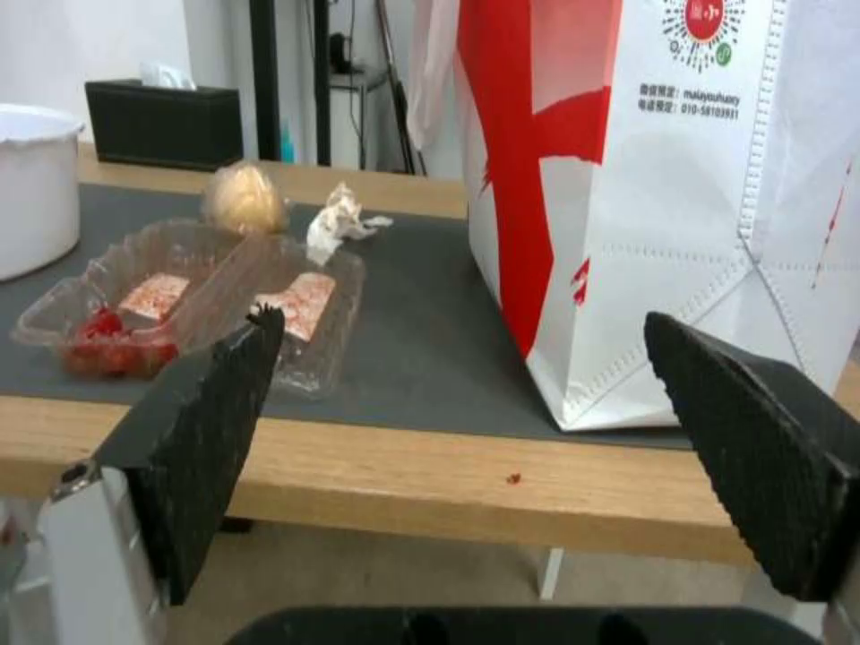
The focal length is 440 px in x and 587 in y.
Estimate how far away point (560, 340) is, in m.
0.280
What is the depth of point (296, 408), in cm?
29.2
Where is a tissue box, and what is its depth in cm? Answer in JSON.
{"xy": [150, 126], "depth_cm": 74.0}
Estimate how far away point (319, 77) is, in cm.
147.3
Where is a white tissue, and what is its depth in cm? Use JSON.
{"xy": [157, 74], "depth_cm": 76.8}
